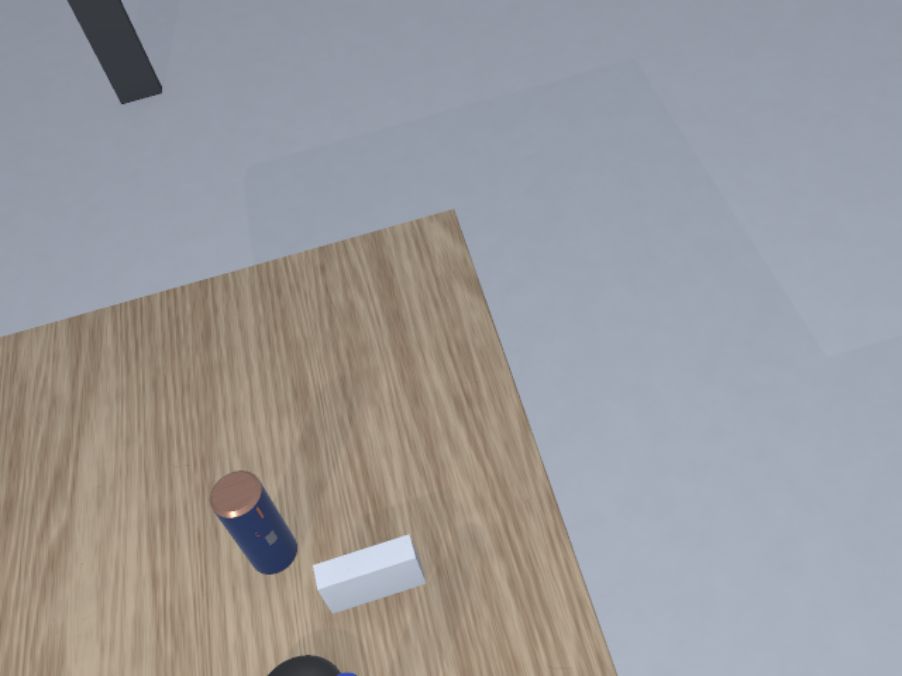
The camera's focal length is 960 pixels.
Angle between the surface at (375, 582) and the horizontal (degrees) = 90°
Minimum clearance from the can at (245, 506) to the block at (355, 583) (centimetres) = 5 centimetres
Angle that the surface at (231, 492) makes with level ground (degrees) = 0°
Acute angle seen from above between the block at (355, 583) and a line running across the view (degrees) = 15°
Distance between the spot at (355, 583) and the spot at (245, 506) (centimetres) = 14 centimetres
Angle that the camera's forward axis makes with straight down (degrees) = 41°
